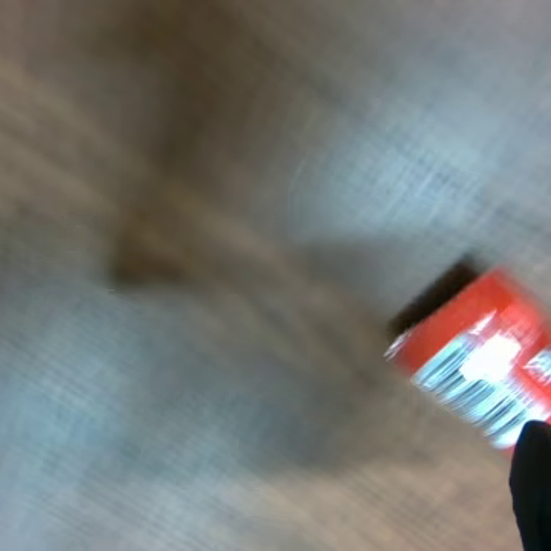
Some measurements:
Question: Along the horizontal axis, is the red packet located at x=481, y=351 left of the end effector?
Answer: nope

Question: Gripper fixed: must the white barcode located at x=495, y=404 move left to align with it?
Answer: yep

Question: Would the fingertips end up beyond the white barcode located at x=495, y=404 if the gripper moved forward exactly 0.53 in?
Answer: nope

